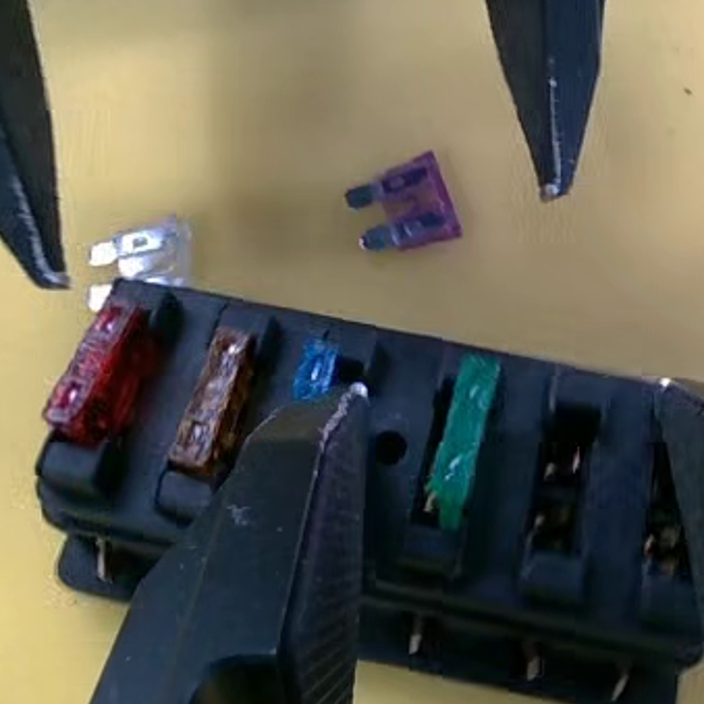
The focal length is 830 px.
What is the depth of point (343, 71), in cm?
17.0
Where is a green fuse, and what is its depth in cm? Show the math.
Position in the image: (464, 435)
Edge pixels: (440, 521), (481, 358)
Apparent size = √((481 - 440)² + (521 - 358)²) = 168 px
Physical size ≈ 2.4 cm
Distance = focal length · physical size / apparent size = 830 · 2.4 / 168 = 11.9 cm
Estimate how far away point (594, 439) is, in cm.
11.6
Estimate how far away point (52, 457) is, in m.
0.11
